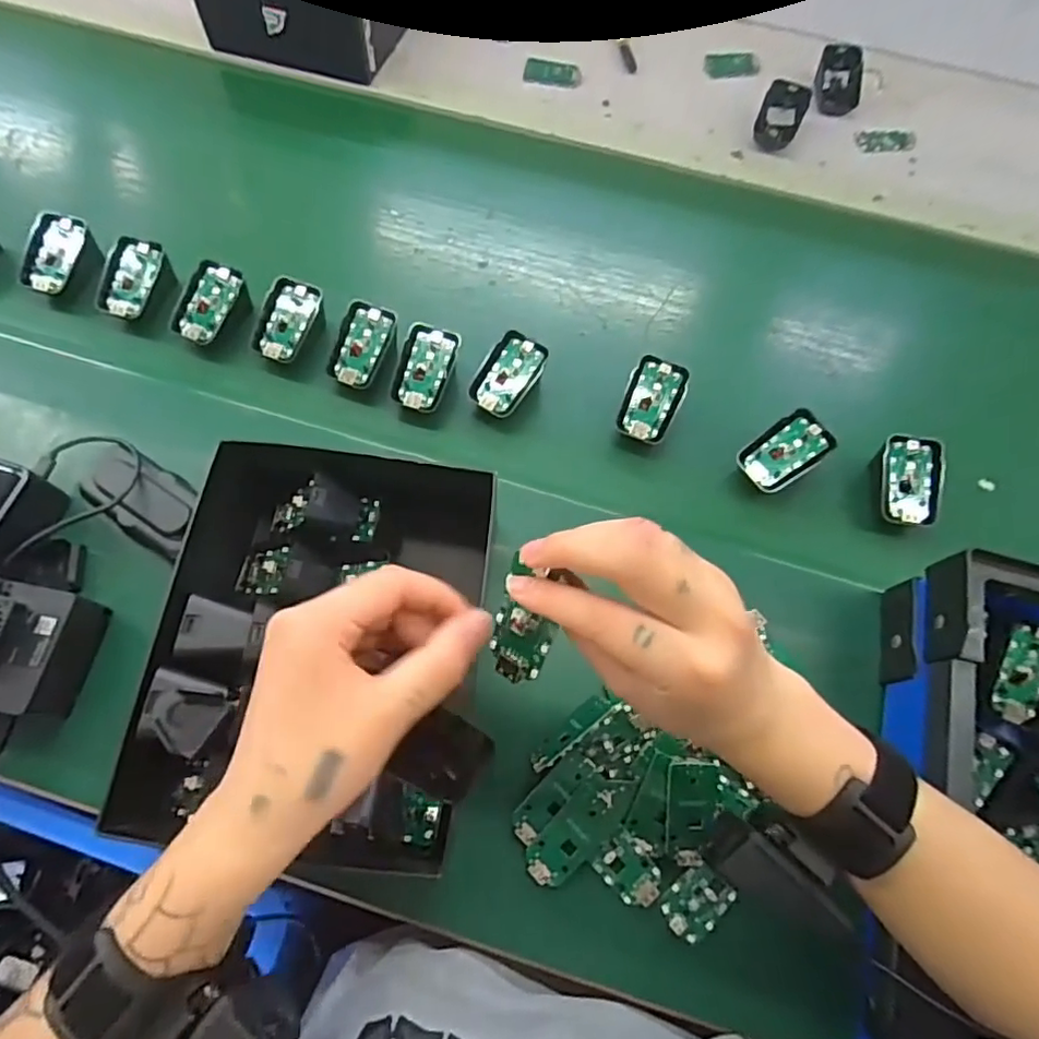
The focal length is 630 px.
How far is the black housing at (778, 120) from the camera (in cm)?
66.7
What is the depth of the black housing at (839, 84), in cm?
70.5
